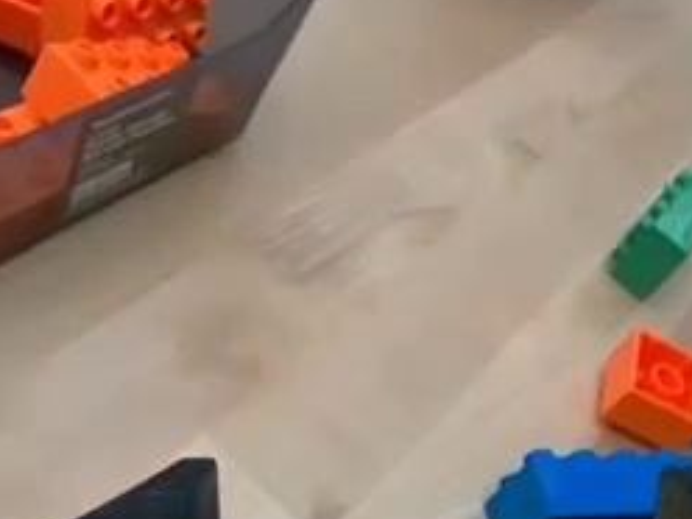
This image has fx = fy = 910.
### what is distance of pixel (604, 219) to the camera
approximately 40.5 cm

### is pixel (386, 188) closer than 63 cm to the camera
yep

### Determine the distance from pixel (286, 352) to pixel (4, 205).
approximately 9.8 cm

### Estimate the distance from the camera to pixel (286, 352).
approximately 29.6 cm

### distance camera pixel (459, 431)
approximately 30.1 cm

